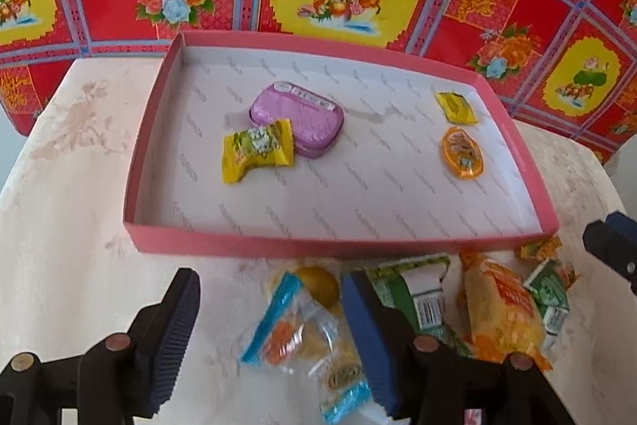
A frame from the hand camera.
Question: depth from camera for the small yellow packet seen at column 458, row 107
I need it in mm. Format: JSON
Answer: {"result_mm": 248}

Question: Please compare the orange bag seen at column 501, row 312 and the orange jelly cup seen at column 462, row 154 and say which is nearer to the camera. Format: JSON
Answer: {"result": "orange bag"}

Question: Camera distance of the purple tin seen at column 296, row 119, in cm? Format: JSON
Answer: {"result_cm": 20.9}

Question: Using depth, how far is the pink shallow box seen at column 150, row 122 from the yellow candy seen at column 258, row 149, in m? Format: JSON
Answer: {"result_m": 0.066}

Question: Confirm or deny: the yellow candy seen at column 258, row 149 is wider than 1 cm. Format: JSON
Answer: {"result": true}

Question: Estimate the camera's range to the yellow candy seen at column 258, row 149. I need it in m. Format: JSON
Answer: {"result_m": 0.190}

